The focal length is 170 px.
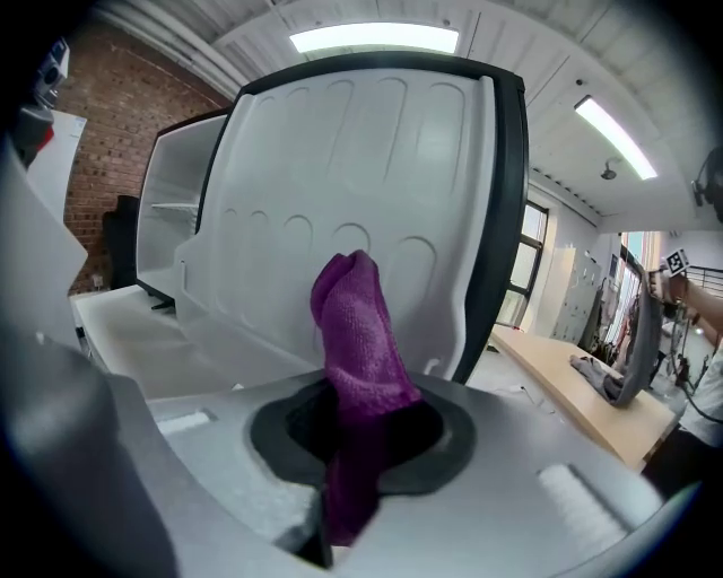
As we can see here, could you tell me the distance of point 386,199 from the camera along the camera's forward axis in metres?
0.136

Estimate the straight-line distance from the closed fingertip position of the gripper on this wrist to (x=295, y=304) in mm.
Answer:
101

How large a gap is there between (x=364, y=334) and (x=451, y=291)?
78 millimetres

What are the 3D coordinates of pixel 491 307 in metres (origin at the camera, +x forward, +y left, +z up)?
(0.127, -0.110, -0.018)

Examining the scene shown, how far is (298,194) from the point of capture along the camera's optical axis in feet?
0.514

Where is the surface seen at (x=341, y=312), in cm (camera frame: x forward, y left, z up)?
(9.7, 1.3, -1.5)

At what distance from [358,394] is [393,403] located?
17 millimetres

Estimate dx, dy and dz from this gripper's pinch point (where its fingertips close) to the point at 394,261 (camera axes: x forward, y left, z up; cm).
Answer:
(3.4, -3.2, 7.4)

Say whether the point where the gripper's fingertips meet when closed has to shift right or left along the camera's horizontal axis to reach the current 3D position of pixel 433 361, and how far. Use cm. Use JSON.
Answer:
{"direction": "right", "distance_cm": 5.8}

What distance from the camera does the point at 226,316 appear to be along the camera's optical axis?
206mm

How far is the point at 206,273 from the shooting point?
20.2 centimetres

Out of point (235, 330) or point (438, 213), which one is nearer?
point (438, 213)

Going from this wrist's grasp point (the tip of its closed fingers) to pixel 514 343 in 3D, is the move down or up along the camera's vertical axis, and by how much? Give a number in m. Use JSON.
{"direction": "down", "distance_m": 0.239}

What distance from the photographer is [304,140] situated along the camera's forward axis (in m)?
0.146

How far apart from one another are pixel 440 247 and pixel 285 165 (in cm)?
18.2

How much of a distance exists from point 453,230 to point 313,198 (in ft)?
0.432

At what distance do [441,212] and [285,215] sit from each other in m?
0.152

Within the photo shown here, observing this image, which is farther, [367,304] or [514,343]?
[514,343]

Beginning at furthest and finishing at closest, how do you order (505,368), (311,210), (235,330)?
(505,368)
(235,330)
(311,210)

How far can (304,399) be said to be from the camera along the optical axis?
0.220ft

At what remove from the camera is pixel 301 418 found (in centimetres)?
6.2

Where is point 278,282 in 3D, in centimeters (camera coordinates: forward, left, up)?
(17.7, 9.5, 0.4)

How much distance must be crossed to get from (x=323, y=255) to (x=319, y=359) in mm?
112

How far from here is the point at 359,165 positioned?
137mm

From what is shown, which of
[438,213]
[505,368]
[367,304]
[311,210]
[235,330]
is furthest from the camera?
[505,368]

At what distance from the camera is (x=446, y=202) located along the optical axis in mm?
123
